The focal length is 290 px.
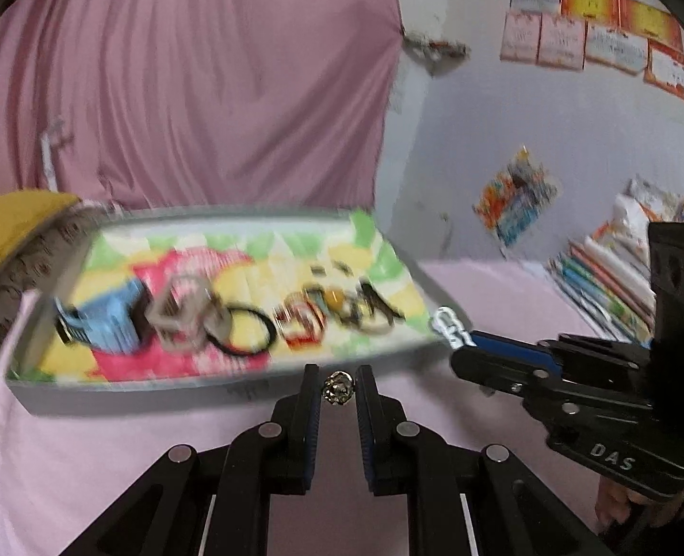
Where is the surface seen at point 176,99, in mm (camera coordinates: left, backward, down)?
(663, -893, -744)

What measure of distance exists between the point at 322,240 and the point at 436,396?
245 mm

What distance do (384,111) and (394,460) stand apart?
4.868ft

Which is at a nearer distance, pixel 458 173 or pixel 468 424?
pixel 468 424

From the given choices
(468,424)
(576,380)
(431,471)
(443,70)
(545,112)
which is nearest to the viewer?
(431,471)

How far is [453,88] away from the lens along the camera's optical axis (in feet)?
3.753

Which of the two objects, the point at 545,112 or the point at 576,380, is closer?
the point at 576,380

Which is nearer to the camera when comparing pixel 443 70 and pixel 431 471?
pixel 431 471

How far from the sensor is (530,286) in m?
0.423

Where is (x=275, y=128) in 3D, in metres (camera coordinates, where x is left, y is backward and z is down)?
(0.283, -1.136, -0.653)

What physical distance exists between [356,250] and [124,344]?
281 millimetres

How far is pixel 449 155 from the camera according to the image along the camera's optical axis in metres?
1.241

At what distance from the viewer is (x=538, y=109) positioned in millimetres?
783

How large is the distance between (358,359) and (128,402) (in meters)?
0.140

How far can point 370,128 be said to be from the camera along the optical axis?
4.212 ft

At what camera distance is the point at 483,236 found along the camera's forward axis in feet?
3.655

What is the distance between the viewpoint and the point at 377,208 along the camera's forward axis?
1.601 metres

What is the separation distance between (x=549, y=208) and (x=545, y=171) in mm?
140

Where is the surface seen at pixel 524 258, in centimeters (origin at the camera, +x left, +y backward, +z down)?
(-67.7, -93.7, -8.4)

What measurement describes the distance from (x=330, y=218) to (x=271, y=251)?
107 millimetres

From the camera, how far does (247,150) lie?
3.746ft

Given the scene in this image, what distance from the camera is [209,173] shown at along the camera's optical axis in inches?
44.45

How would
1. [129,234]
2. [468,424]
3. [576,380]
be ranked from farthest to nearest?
[129,234] → [468,424] → [576,380]
